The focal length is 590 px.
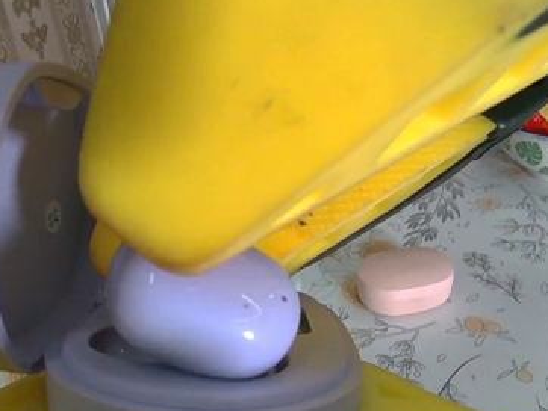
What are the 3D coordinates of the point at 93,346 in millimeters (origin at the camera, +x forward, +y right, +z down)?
(68, -21, 17)

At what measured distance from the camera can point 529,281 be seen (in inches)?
15.78

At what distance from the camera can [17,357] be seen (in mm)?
63

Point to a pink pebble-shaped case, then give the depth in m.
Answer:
[406, 280], 0.372 m

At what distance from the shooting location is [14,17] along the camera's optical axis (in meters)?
0.663

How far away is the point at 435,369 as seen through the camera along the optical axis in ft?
1.128

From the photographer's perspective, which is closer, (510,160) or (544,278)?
(544,278)

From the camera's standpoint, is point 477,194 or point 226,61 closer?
point 226,61

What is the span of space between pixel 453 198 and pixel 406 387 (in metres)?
0.430

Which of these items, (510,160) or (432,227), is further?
(510,160)

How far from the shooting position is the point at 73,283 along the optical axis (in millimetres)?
84

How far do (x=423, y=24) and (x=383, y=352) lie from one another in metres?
0.334

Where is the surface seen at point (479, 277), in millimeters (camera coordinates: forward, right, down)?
(408, 133, 47)

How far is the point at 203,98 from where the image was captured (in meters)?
0.047

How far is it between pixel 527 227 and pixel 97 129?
0.445m

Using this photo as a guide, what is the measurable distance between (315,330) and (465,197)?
17.27 inches

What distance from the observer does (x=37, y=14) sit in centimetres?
69.7

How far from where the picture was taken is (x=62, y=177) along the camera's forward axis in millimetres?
81
